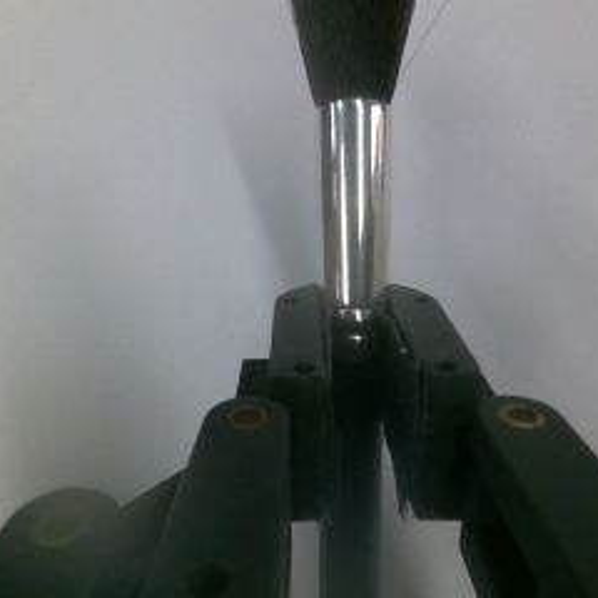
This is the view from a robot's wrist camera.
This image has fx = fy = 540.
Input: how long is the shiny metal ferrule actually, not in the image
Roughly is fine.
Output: Probably 34mm.
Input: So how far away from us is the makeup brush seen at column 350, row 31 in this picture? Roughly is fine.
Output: 80mm, roughly.
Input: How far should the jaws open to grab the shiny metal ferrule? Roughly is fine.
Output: Roughly 10mm.
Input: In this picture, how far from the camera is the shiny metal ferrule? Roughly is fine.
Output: The camera is 83mm from the shiny metal ferrule.
